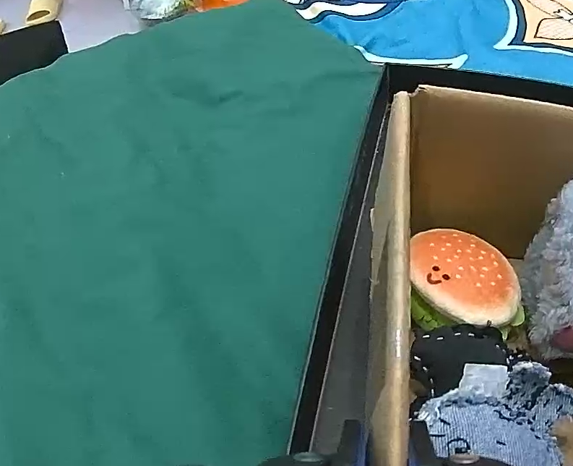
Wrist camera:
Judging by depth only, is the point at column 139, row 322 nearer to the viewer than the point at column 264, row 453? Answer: No.
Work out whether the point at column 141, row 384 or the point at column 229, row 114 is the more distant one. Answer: The point at column 229, row 114.
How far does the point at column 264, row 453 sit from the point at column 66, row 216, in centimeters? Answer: 19.8 cm.
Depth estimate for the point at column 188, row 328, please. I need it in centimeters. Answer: 25.9 cm.
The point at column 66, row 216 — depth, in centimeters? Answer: 32.1 cm.
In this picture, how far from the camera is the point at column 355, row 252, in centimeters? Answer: 27.5 cm.
